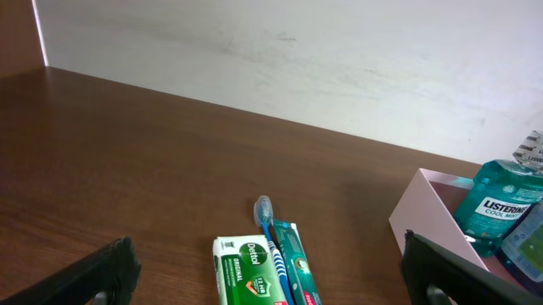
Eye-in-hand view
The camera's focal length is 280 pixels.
Prompt: If the teal toothpaste tube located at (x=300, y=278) should be pushed away from the teal mouthwash bottle located at (x=506, y=191), do the fingers go on its left or right side in the camera image?
Response: right

Prompt: Judged from the camera's view, is the sentence 'the teal mouthwash bottle located at (x=506, y=191) is not on the gripper's left' false or true?
Response: true

